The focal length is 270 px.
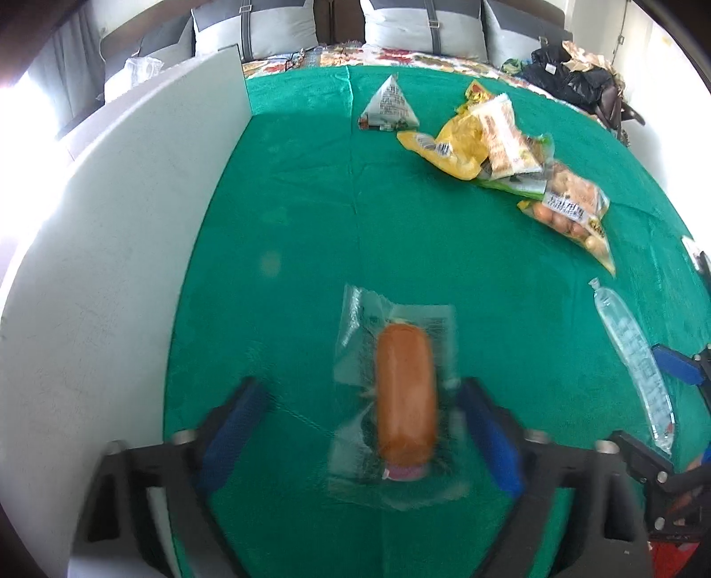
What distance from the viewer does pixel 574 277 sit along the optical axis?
148 millimetres

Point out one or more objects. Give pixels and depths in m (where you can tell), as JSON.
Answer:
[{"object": "triangular packet", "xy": [391, 105], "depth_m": 0.203}, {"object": "yellow bag", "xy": [458, 142], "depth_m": 0.178}, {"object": "clear wrapper", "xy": [405, 391]}, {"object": "white board", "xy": [111, 267]}, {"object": "green cloth", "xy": [356, 214], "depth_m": 0.168}]

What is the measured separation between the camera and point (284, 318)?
135 mm

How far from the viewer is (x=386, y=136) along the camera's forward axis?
0.217 metres

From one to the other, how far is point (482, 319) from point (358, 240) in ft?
0.272

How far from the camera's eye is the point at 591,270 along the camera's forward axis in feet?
0.496

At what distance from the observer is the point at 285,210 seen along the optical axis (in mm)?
171

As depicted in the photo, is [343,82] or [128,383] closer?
[128,383]

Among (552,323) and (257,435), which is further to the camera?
(552,323)

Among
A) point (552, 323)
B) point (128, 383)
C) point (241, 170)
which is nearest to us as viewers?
point (128, 383)

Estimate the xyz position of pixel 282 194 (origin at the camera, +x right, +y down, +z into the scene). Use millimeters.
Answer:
(-54, -79, 178)

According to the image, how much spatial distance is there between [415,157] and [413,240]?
96 mm

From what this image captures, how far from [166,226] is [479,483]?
0.688ft

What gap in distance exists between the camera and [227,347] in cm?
12.8

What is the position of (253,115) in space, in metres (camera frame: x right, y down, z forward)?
(-0.127, -0.231, 0.255)

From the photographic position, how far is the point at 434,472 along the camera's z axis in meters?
0.101

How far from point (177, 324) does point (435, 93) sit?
1.337 ft

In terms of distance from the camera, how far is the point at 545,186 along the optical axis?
163mm
